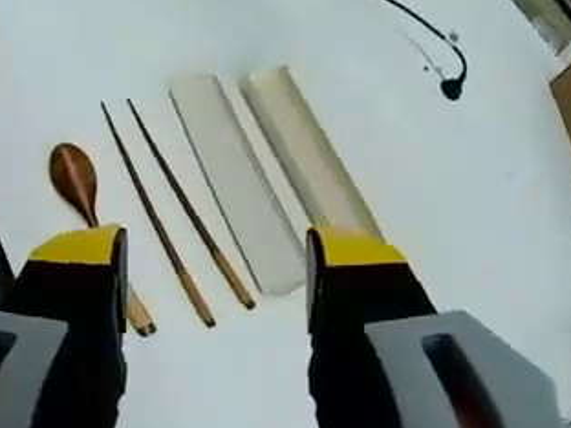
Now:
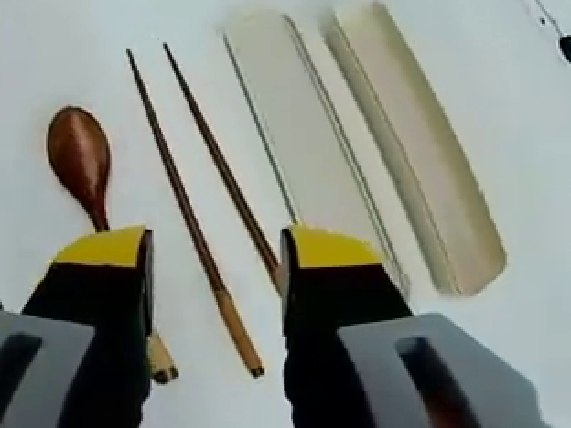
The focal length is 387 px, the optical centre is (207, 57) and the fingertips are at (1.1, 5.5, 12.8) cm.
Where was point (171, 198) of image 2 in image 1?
[140, 207]
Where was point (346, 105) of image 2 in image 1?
[261, 145]
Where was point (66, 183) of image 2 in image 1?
[67, 196]
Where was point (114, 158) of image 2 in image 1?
[98, 180]
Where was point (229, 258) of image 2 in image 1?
[185, 248]
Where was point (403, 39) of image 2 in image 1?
[299, 92]
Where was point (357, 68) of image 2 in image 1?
[267, 116]
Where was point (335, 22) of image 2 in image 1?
[249, 80]
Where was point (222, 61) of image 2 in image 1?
[169, 111]
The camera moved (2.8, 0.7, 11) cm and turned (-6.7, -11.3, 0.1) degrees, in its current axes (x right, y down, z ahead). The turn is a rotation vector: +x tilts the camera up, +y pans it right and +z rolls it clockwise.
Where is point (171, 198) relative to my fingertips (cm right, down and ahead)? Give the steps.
Match in image 1: (140, 207)
Lens distortion: too large to triangulate
Depth ≈ 22.4 cm
Right of the camera ≈ -2.2 cm
Down from the camera ≈ 8.6 cm
Offset = (right, down, depth) - fingertips = (-2.2, 8.6, 22.4) - (1.1, 5.5, 12.8) = (-3.3, 3.1, 9.6) cm
Would the fingertips close on that exact spot? no
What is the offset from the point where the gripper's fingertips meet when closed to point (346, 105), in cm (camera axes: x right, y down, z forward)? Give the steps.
Match in image 1: (261, 145)
Lens distortion: small
Without the rotation = (261, 145) rotated by (6.7, 11.3, -0.1) degrees = (340, 101)
Disparity in x = 340 - 346 = -6 px, too small to triangulate
Depth ≈ 26.4 cm
Right of the camera ≈ 10.0 cm
Down from the camera ≈ 3.4 cm
Offset = (right, down, depth) - fingertips = (10.0, 3.4, 26.4) - (1.1, 5.5, 12.8) = (8.9, -2.1, 13.6) cm
Would the fingertips close on that exact spot? no
